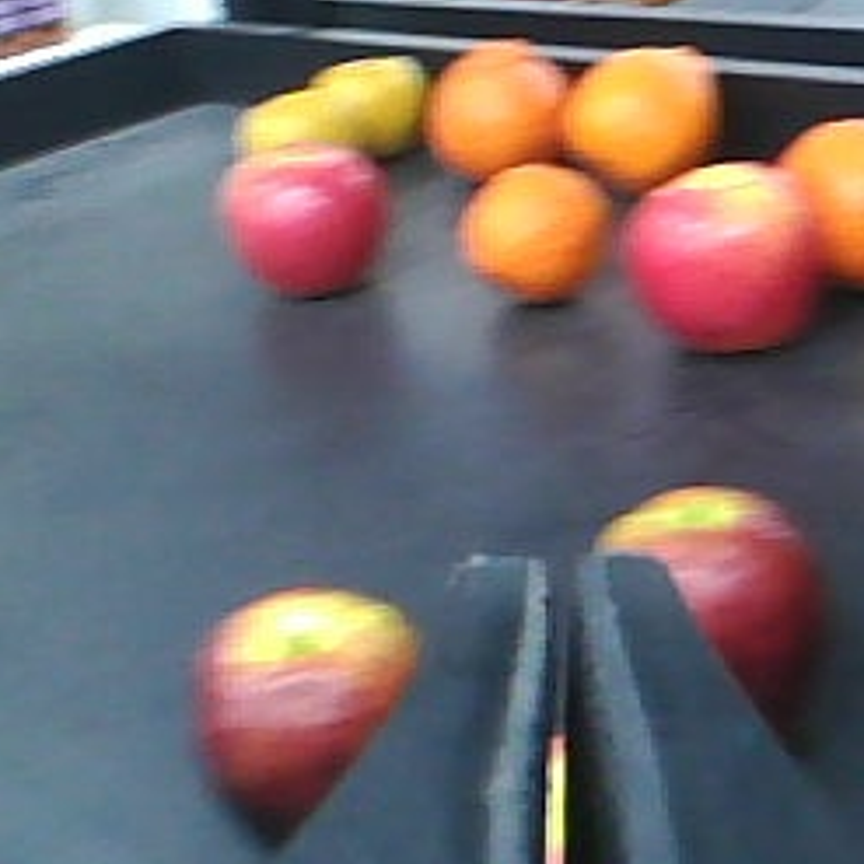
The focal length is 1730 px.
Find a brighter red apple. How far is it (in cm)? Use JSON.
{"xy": [722, 246], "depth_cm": 83.3}
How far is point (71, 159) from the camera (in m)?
1.440
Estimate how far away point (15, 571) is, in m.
0.764
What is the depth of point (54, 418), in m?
0.921
